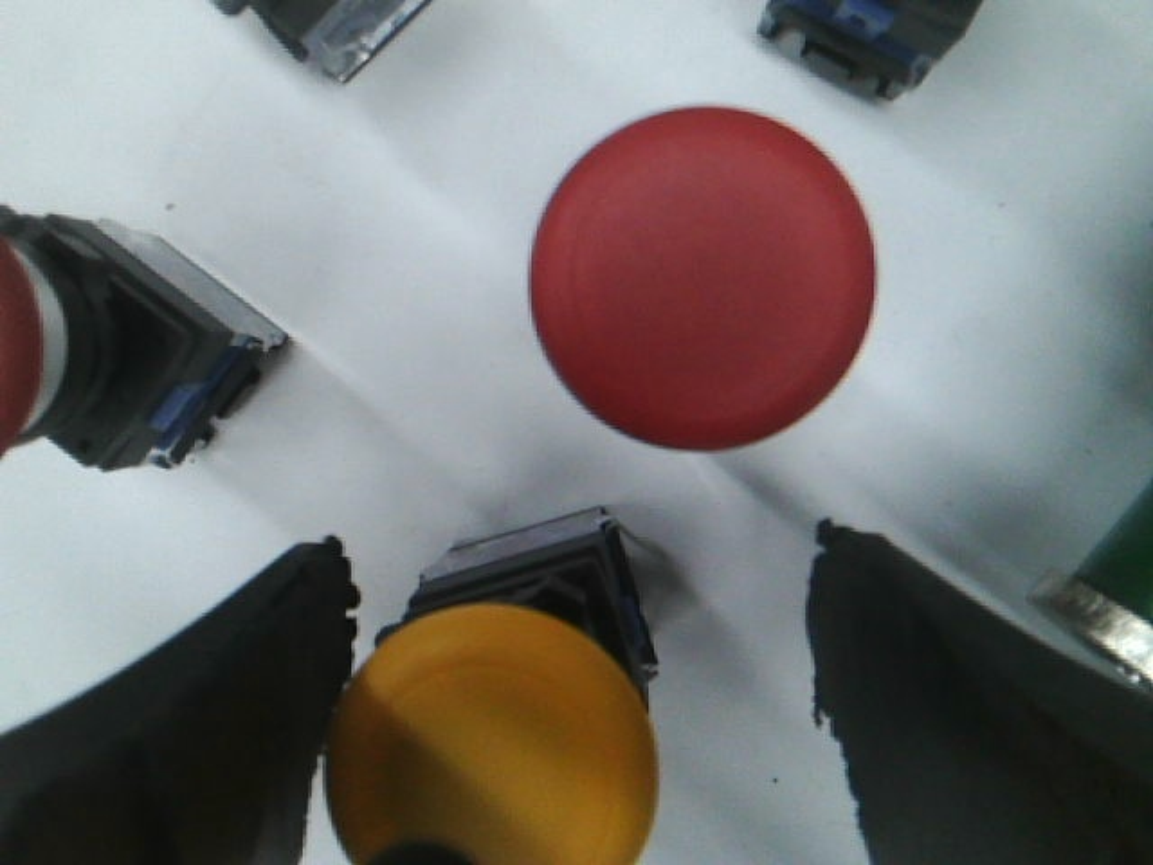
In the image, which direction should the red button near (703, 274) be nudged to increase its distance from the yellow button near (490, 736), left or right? Right
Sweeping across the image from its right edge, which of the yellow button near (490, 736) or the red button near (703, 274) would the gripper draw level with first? The red button
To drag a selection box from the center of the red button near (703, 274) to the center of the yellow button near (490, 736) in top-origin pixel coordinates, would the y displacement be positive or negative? Positive
